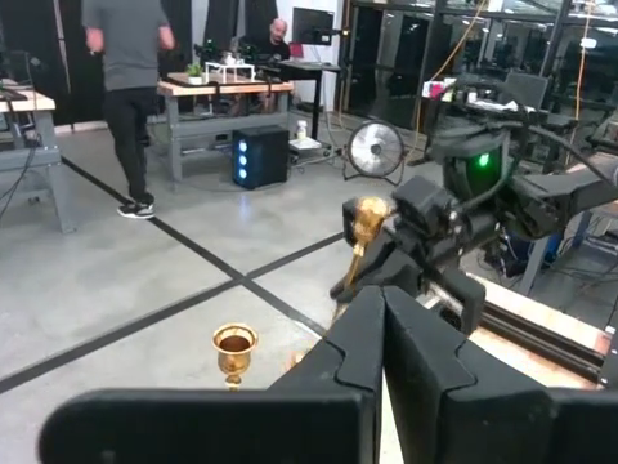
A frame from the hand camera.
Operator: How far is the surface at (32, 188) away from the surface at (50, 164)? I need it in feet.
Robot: 1.9 ft
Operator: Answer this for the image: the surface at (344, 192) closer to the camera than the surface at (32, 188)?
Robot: No
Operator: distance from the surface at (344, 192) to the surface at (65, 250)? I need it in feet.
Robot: 7.2 ft
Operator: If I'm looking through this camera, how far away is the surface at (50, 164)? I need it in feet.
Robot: 8.6 ft
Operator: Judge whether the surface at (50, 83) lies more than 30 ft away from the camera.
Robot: No
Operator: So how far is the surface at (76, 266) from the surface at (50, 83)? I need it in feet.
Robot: 8.7 ft
